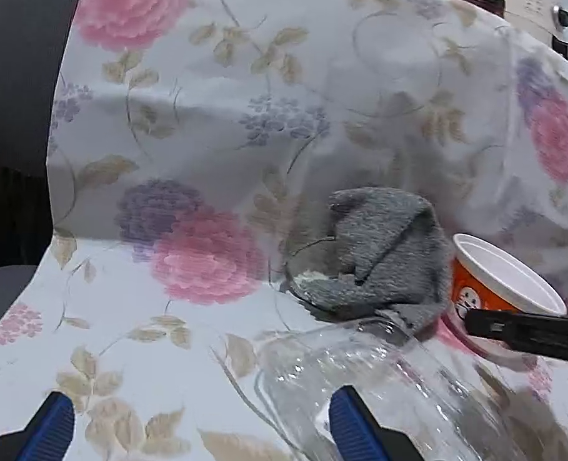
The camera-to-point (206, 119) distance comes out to 311 millimeters.
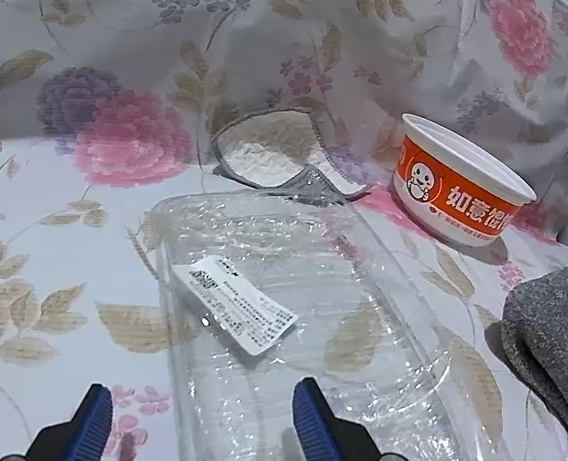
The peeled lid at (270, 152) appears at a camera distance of 360 millimeters.
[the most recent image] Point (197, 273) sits 203 millimeters from the camera.
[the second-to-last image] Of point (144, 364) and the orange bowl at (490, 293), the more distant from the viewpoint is the orange bowl at (490, 293).
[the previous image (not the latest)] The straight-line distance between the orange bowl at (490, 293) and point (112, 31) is 401 millimeters.
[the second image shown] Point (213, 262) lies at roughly 213 millimeters from the camera.
